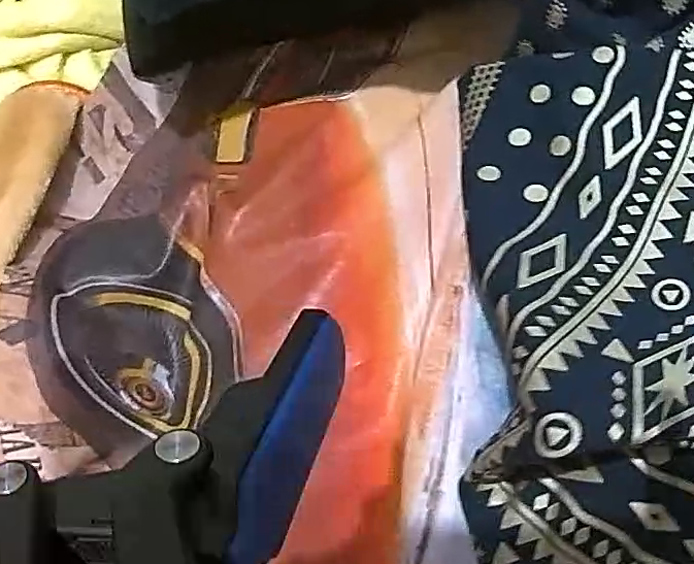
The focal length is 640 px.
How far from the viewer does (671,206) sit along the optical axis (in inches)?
7.16

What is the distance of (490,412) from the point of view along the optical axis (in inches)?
7.77

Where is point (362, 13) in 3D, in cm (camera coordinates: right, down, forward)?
(0.4, -13.0, 29.3)

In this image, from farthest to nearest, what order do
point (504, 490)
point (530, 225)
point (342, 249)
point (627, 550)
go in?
point (342, 249) > point (530, 225) > point (504, 490) > point (627, 550)

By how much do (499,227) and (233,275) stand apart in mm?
113

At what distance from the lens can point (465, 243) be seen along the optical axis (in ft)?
0.73

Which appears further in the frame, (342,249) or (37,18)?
(37,18)

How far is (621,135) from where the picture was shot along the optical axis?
0.645ft

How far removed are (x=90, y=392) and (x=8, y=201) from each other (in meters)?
0.09

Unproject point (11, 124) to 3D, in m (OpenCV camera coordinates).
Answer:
(-0.166, -0.064, 0.269)

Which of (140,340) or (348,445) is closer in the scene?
(348,445)

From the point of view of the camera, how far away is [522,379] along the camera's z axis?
6.67 inches

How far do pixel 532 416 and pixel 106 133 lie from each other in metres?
0.25

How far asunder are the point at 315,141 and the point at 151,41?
11.3cm

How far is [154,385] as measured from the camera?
261 mm

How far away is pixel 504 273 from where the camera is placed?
19.1 centimetres

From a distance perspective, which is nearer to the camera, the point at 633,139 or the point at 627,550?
the point at 627,550

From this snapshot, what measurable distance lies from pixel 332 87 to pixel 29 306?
17.6cm

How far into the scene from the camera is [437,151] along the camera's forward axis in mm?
258

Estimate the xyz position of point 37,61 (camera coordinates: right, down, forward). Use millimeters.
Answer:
(-174, -105, 299)

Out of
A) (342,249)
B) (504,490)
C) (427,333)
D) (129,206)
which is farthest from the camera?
(129,206)

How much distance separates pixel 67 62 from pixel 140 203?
0.10 m

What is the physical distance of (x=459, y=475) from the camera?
192 millimetres
